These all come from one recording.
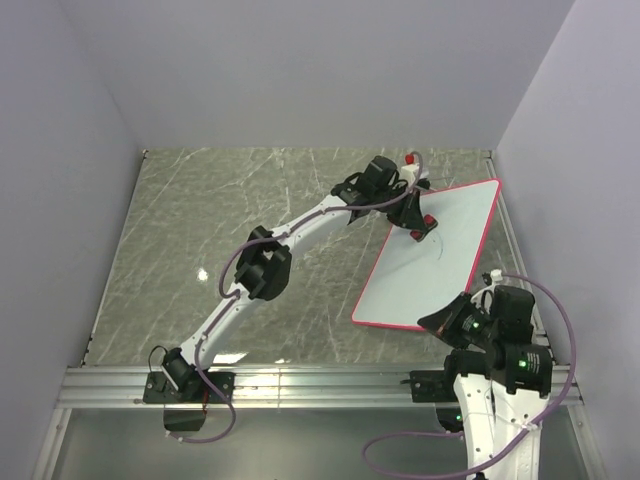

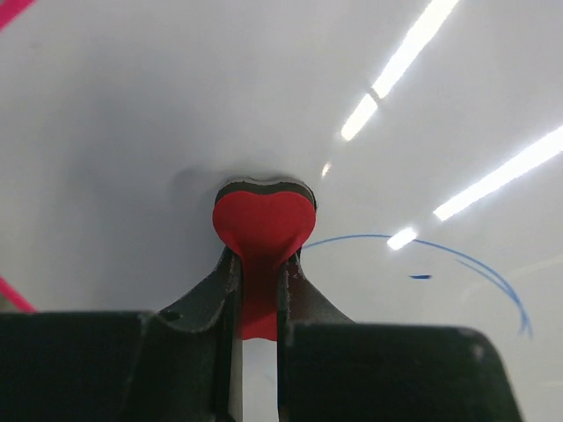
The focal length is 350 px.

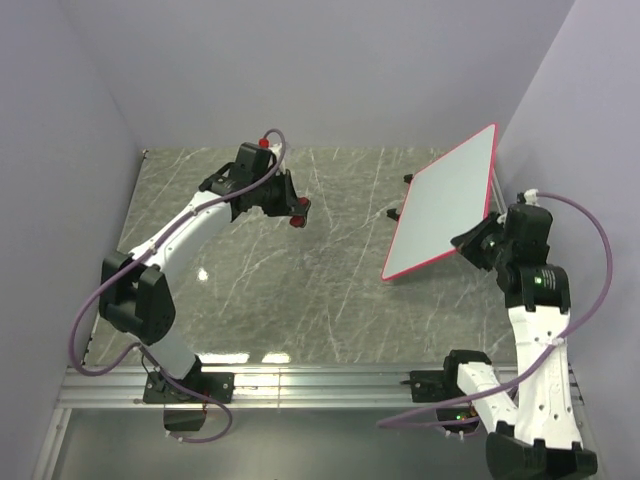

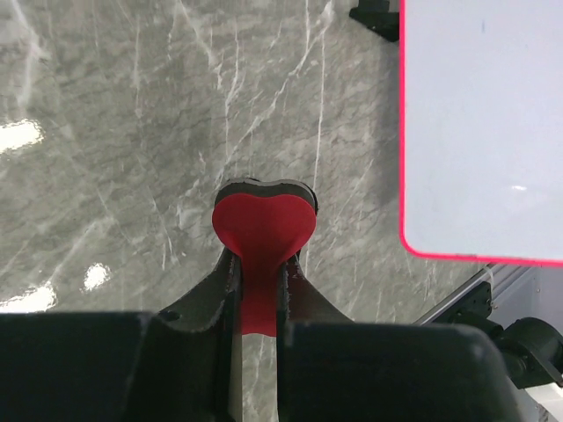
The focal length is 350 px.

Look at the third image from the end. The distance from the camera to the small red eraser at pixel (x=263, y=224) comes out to 12.5 cm.
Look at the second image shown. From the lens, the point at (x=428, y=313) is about 18.1 cm away.
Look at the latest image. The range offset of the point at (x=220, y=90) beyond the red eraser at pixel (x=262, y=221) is 18.6 cm.
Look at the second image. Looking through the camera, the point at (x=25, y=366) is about 3.5 cm away.
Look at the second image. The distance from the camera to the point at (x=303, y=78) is 12.6 cm.
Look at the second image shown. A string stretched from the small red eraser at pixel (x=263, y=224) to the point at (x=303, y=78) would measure 5.6 cm.
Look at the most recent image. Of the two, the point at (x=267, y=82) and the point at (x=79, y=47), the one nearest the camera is the point at (x=79, y=47).
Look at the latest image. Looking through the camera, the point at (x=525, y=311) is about 70.5 cm away.
